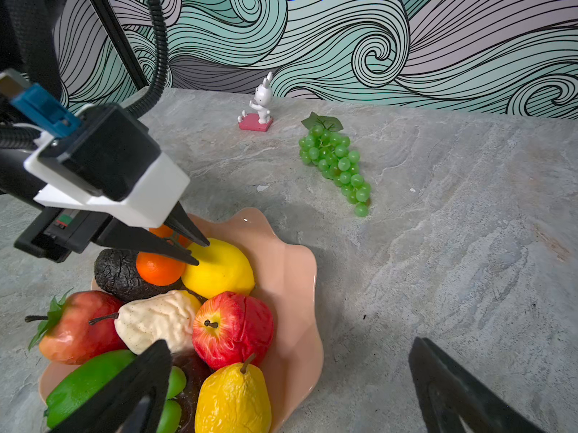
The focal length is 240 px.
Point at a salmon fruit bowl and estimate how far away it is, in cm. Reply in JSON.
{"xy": [290, 270], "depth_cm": 27.0}
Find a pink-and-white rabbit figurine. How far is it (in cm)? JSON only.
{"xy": [260, 105], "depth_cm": 49.9}
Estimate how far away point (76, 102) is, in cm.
65.5
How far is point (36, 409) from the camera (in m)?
0.25
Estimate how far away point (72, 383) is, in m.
0.18
